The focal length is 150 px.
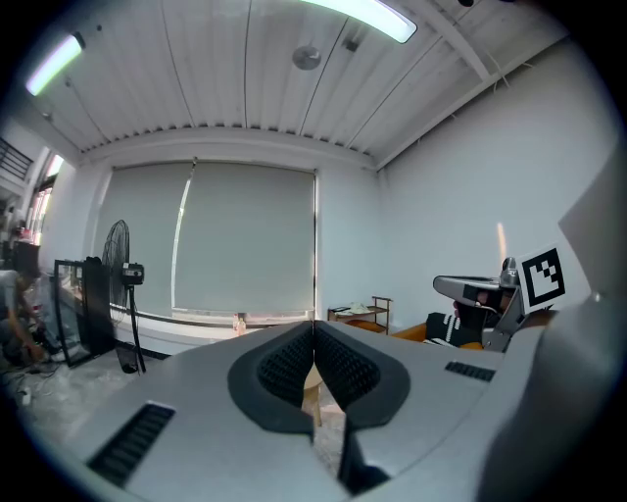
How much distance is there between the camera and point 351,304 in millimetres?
1815

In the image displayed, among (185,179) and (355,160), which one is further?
(355,160)

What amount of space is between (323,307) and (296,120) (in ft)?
8.208

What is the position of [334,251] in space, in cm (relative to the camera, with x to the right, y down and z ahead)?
(27.2, 2.5, 193.8)

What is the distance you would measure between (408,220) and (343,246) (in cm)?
101.4

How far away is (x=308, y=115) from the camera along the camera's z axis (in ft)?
5.069

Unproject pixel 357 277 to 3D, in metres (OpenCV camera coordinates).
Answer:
(0.598, 0.394, 1.992)

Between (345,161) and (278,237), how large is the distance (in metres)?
1.620

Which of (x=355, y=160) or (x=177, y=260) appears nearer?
(x=177, y=260)

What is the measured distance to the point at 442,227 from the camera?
1.414m

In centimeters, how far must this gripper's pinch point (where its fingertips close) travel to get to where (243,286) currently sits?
191.9

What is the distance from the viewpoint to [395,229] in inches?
82.34

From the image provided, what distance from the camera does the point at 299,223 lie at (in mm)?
2074

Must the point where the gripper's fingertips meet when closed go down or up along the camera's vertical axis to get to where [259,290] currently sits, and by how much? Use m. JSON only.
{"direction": "down", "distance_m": 0.475}

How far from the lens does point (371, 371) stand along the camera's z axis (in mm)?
58

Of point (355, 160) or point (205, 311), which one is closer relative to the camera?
point (205, 311)

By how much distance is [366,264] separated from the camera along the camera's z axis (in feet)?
6.796

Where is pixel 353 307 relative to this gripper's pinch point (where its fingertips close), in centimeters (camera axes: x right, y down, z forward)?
(46.4, 64.3, 157.9)

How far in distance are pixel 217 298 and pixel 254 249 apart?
78.5 cm

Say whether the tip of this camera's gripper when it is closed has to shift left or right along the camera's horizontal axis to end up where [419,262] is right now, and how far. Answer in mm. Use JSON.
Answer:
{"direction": "right", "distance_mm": 1359}

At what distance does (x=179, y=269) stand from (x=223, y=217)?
0.897 m

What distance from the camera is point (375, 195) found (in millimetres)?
2320

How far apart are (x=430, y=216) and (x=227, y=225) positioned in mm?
2593

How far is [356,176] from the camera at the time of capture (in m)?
2.243

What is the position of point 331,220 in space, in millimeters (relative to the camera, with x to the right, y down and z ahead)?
(241, -401, 1986)
